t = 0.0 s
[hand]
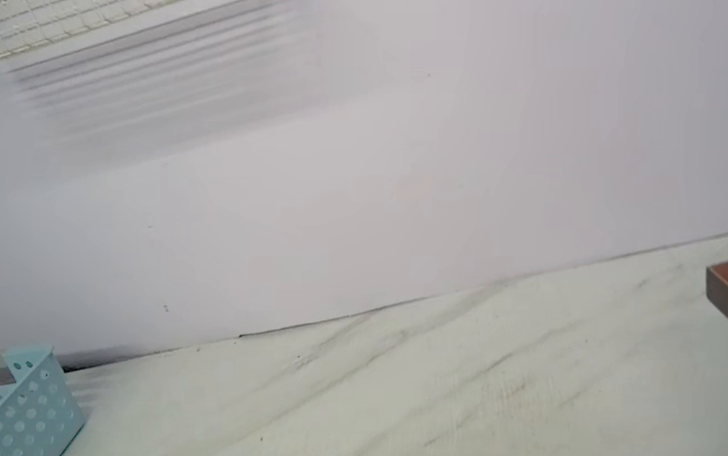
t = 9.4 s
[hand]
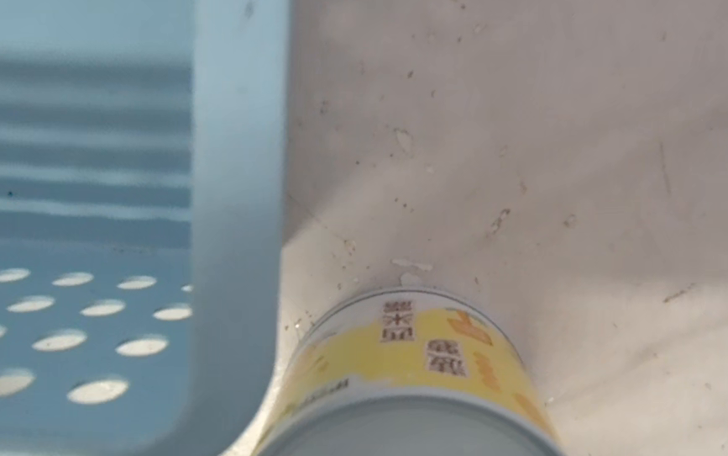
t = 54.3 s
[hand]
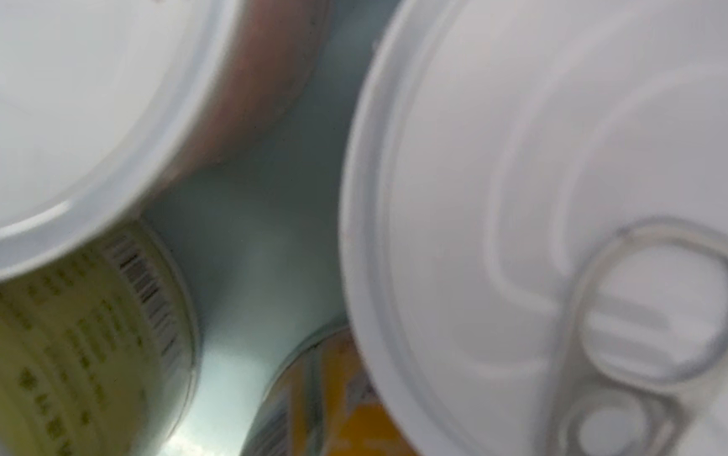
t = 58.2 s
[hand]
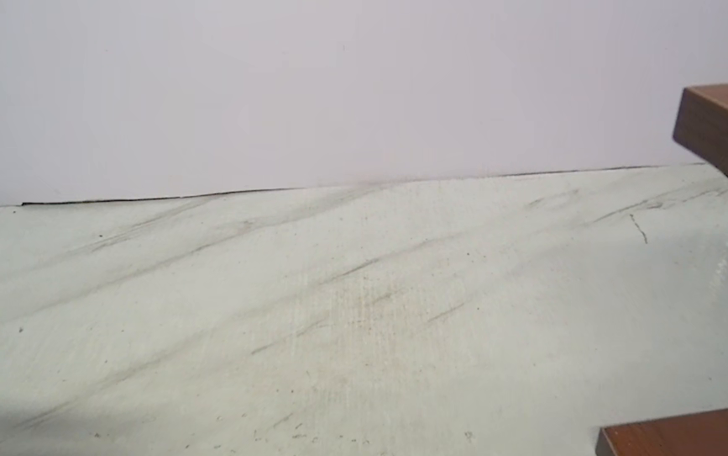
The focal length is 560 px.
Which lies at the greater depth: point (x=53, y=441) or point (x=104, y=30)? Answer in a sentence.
Of the two, point (x=53, y=441) and point (x=104, y=30), the farther is point (x=104, y=30).
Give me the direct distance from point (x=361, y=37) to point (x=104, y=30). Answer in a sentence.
In the real scene, point (x=361, y=37) and point (x=104, y=30) are separated by 18 centimetres, point to point.
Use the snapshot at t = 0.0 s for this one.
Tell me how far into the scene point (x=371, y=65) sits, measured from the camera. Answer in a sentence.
The distance between the camera and point (x=371, y=65) comes out to 49 centimetres.
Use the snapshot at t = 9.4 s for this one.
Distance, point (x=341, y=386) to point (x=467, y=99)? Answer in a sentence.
The distance from point (x=341, y=386) to point (x=467, y=99) is 8 centimetres.
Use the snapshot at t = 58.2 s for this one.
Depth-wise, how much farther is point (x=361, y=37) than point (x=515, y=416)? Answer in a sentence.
The additional distance from the camera to point (x=361, y=37), beyond point (x=515, y=416), is 15 centimetres.
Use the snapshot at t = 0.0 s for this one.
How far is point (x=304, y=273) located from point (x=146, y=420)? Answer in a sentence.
The segment joining point (x=304, y=273) and point (x=146, y=420) has a length of 20 centimetres.
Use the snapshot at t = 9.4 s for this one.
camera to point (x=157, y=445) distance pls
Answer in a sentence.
By my estimate, point (x=157, y=445) is 8 centimetres from the camera.
